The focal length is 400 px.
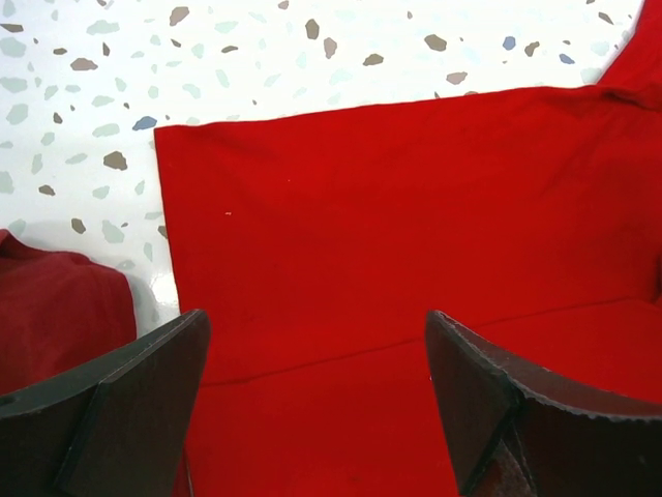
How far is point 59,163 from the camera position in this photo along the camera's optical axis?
31.5cm

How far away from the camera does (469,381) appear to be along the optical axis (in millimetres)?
101

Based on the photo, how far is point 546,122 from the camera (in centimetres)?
36.0

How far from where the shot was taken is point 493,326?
32.6cm

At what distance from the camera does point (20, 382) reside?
0.219 m

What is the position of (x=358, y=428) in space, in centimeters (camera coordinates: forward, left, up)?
(30.3, -1.6, -13.3)

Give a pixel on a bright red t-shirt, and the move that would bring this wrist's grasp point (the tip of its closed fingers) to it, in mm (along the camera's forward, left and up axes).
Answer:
[393,228], offset (184, -54, 44)

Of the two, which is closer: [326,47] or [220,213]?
[220,213]

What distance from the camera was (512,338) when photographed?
12.80 inches

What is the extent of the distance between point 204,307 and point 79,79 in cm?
21.5

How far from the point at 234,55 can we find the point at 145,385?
12.63 inches

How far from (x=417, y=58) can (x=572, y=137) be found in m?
0.157

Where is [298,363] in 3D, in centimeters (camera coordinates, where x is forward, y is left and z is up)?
(30.7, 3.0, -8.5)

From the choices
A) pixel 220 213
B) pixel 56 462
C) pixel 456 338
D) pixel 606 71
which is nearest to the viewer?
pixel 56 462

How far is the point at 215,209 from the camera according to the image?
320mm

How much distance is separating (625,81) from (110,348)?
0.480 metres

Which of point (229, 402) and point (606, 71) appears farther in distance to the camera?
point (606, 71)

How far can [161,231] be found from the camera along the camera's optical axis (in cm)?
31.5
